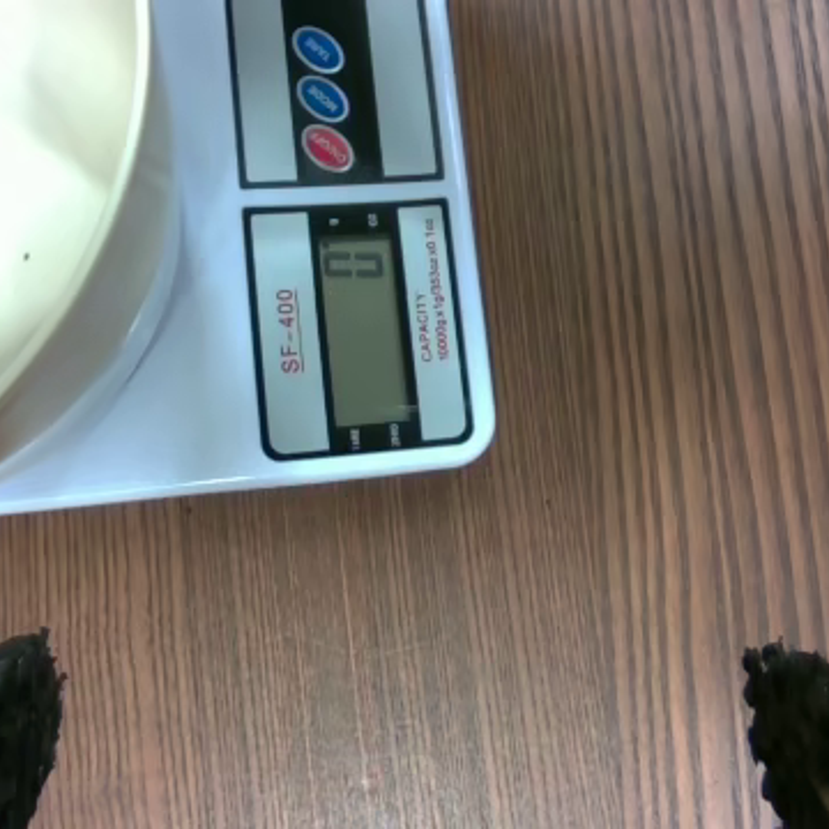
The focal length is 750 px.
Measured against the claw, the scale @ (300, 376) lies left.
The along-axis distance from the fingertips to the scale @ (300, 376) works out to 112 mm.
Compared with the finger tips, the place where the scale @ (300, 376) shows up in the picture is higher.
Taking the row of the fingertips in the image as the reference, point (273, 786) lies below it.
